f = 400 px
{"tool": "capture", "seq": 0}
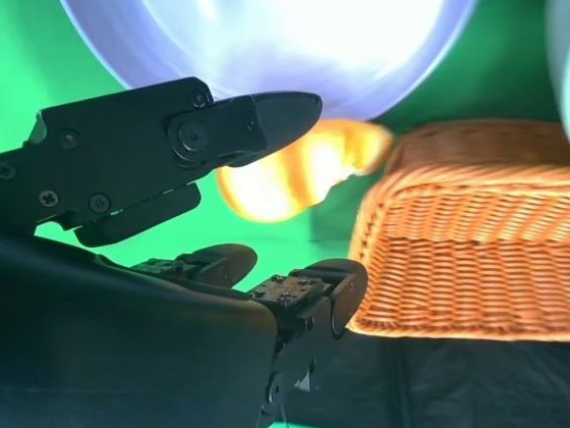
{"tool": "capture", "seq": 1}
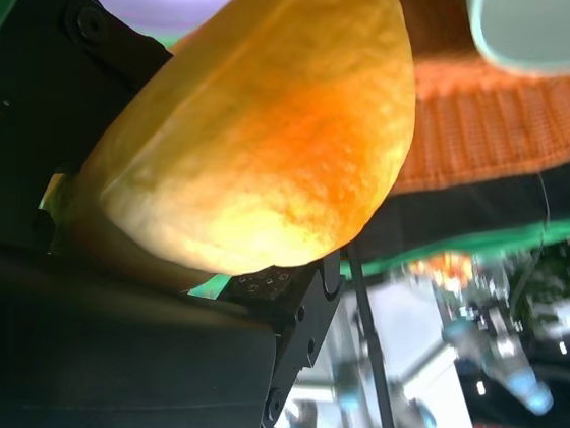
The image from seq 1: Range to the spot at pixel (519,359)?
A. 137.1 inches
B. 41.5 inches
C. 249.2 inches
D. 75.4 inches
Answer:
B.
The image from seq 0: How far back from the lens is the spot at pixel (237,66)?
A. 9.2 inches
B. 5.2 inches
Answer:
A.
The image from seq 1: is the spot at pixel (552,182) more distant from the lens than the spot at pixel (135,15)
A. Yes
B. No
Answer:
A.
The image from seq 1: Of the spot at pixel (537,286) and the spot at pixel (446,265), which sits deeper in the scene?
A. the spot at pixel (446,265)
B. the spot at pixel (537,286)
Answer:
B.
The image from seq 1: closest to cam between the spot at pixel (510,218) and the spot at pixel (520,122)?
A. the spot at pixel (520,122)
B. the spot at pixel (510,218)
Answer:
A.
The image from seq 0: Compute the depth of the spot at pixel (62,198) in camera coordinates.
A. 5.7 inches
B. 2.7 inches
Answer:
B.
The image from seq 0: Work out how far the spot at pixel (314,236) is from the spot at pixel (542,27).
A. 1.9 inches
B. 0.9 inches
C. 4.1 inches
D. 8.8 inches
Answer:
D.
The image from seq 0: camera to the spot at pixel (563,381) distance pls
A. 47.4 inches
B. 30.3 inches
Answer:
B.
